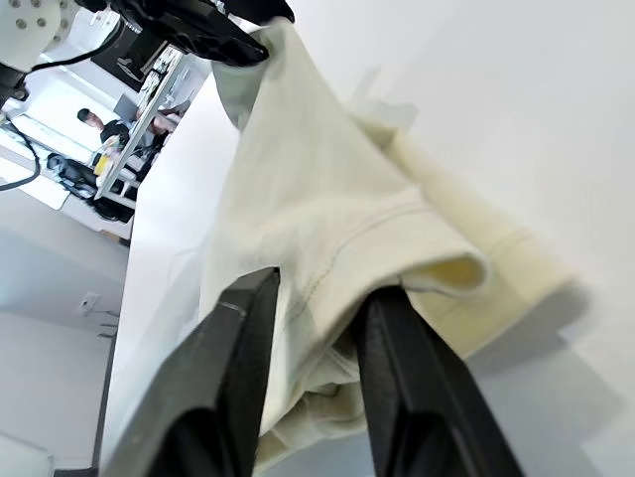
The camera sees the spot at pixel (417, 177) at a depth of fourteen centimetres.
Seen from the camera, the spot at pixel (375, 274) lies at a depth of seven centimetres.
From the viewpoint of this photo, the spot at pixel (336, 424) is eleven centimetres away.
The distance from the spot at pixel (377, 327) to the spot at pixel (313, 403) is six centimetres.
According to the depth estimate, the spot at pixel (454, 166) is thirteen centimetres from the camera.
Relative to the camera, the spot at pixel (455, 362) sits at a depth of six centimetres.
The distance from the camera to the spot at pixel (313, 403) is eleven centimetres.
